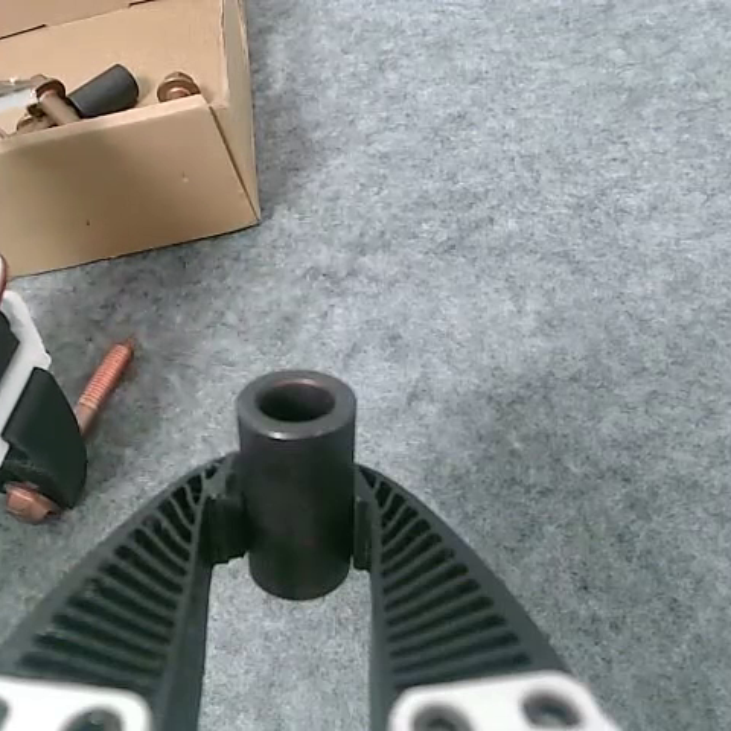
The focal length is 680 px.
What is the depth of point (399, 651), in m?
0.086
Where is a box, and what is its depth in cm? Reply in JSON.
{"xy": [151, 175], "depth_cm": 26.4}
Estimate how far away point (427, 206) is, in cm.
28.8
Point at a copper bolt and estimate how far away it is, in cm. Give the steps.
Position in the image: (178, 84)
Edges: (157, 90), (194, 81)
Size in pixels = √((194 − 157)² + (90 − 81)²) = 38 px
Real size ≈ 1.8 cm
Distance = focal length × real size / size in pixels = 680 × 1.8 / 38 = 32.2 cm
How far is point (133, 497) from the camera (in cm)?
24.9
